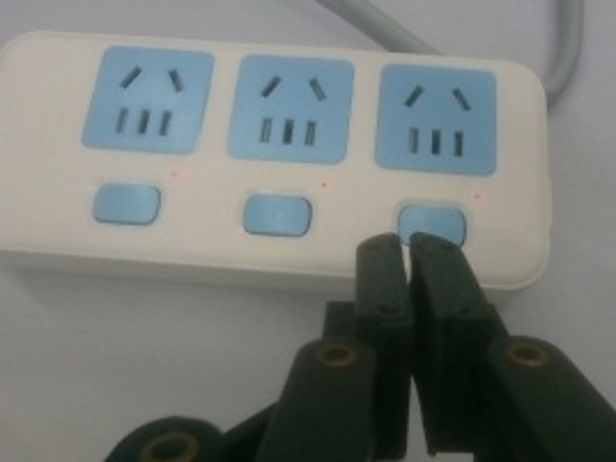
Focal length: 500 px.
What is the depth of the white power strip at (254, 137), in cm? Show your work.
Real size ≈ 7.2 cm
Opposite edges: (245, 284), (260, 46)
Apparent size = √((260 − 245)² + (284 − 46)²) = 238 px
Depth = focal length × real size ÷ apparent size = 500 × 7.2 ÷ 238 = 15.1 cm
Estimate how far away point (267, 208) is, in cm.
13.8
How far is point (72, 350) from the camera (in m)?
0.157
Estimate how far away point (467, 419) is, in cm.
7.8
